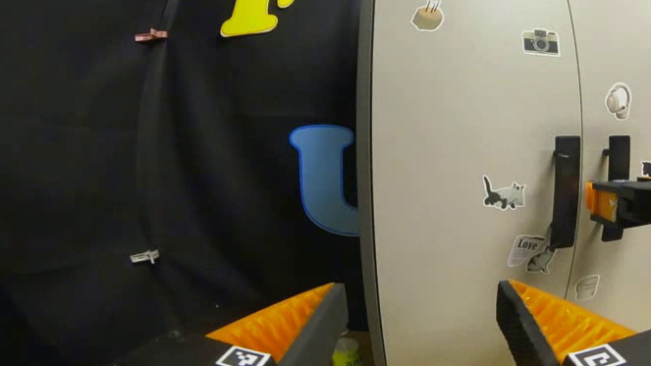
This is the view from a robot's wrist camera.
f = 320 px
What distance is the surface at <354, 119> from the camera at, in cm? 73.9 cm
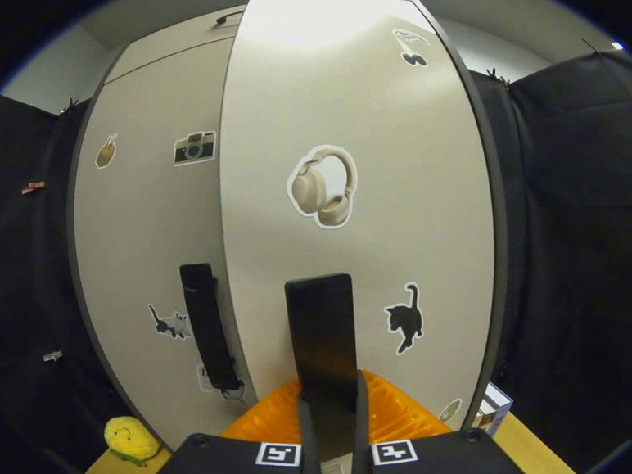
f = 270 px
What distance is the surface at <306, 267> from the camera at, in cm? 13.7 cm
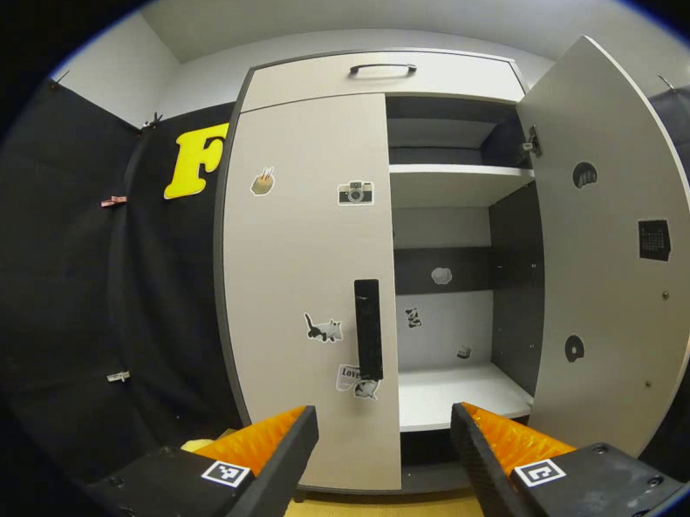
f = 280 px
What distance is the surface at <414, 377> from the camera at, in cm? 59.1 cm
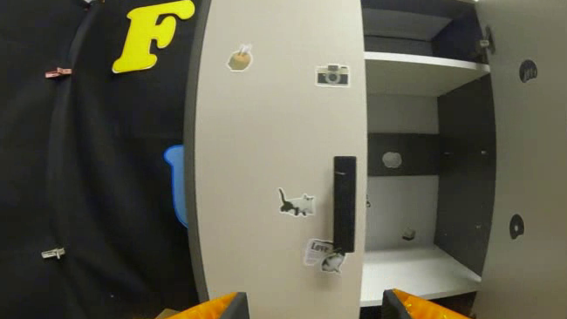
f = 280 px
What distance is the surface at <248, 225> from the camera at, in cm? 40.1 cm
